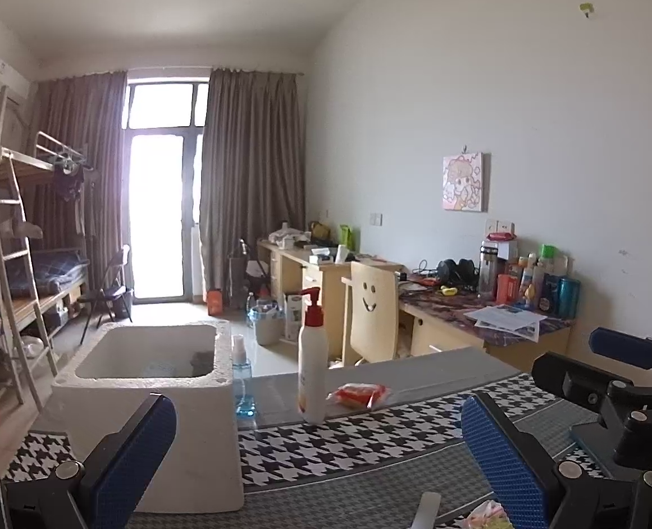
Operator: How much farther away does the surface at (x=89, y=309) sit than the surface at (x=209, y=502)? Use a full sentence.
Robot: From the camera, the surface at (x=89, y=309) is more distant than the surface at (x=209, y=502) by 2.57 m.
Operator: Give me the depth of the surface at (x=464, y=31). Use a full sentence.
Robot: The image puts the surface at (x=464, y=31) at a depth of 1.47 m.
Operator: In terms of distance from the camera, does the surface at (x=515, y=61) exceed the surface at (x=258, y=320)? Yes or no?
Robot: No
